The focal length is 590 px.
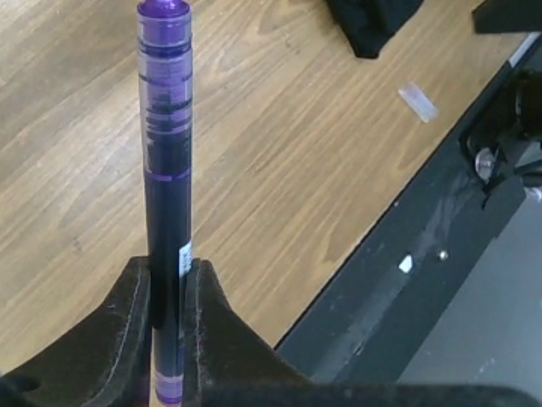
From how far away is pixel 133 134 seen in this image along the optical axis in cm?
35.2

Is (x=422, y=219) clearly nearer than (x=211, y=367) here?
No

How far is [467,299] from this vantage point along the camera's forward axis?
586mm

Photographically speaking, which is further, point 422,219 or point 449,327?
point 449,327

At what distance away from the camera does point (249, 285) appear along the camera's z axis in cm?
41.9

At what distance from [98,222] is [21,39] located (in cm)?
11.2

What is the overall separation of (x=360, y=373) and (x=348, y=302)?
0.063 meters

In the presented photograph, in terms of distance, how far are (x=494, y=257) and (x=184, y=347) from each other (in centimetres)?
56.9

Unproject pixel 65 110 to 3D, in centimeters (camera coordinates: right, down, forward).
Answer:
(-11.7, -5.3, 32.4)

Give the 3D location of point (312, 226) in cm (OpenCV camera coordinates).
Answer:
(3.0, 1.7, 45.3)

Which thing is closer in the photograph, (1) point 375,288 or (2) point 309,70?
(2) point 309,70

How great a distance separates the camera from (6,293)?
12.25 inches

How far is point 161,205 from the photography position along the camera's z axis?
0.118 meters

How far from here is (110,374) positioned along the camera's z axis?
0.247 feet

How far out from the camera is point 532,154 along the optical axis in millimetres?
625

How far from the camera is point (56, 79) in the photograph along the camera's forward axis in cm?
32.0

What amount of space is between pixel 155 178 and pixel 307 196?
337 millimetres
